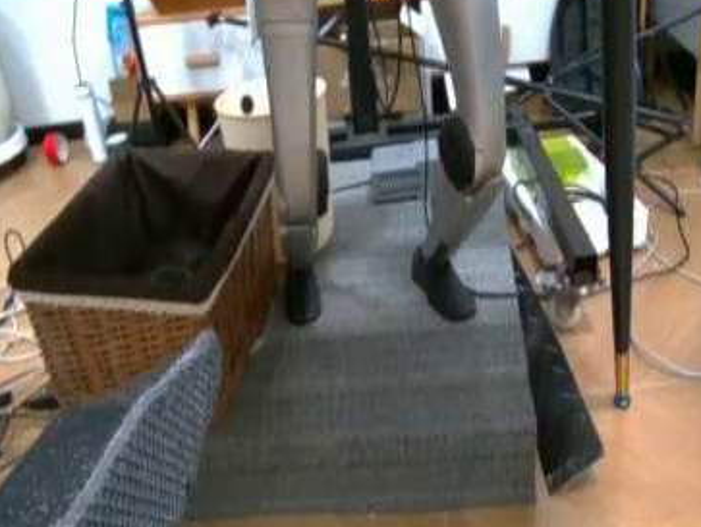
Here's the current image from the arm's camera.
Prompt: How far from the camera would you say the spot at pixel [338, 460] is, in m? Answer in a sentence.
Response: The z-distance from the camera to the spot at pixel [338, 460] is 1.061 metres.

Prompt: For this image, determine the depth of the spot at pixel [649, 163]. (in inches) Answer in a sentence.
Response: From where the picture was taken, the spot at pixel [649, 163] is about 81.0 inches away.

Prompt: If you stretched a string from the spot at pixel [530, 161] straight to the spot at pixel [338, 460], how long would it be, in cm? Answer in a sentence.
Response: The distance from the spot at pixel [530, 161] to the spot at pixel [338, 460] is 105.7 centimetres.

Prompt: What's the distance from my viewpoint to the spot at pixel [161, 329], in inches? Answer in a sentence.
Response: Along the camera's viewing axis, the spot at pixel [161, 329] is 42.8 inches out.

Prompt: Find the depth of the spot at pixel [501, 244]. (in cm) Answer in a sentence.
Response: The distance from the camera to the spot at pixel [501, 244] is 149.8 centimetres.

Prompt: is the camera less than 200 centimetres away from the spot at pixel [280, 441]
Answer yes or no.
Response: yes

